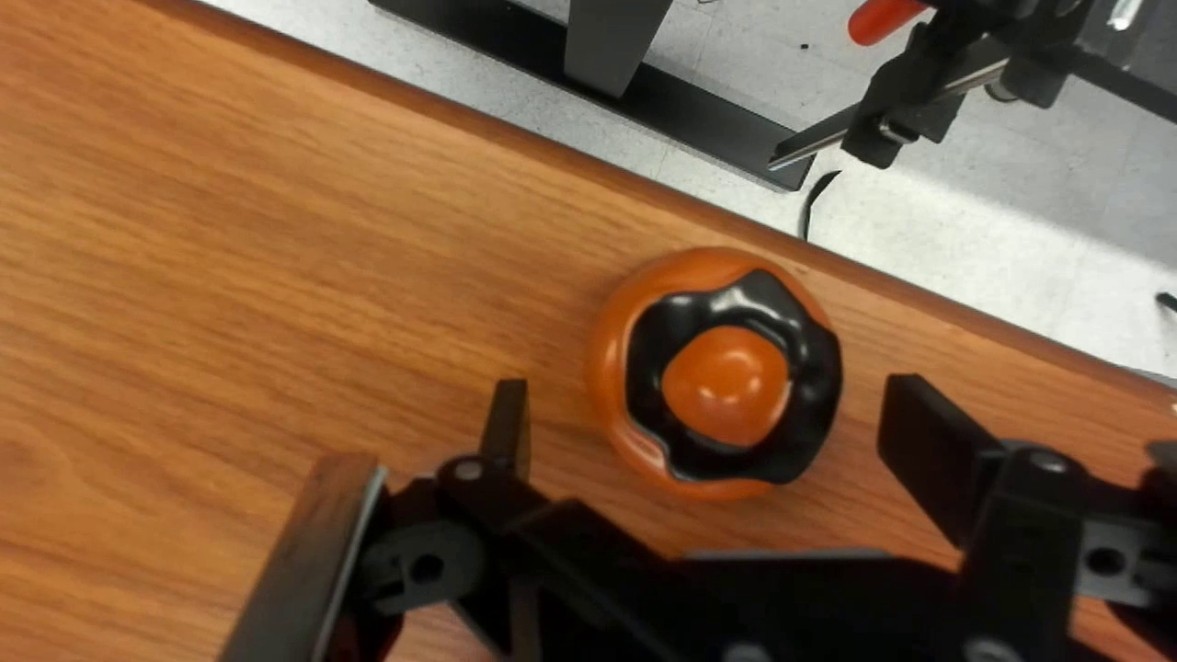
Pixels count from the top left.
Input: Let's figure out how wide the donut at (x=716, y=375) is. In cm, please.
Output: The breadth of the donut at (x=716, y=375) is about 6.7 centimetres.
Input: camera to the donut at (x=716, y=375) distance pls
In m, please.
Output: Measured from the camera, the donut at (x=716, y=375) is 0.170 metres away.
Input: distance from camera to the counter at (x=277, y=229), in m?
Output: The counter at (x=277, y=229) has a depth from the camera of 0.184 metres.
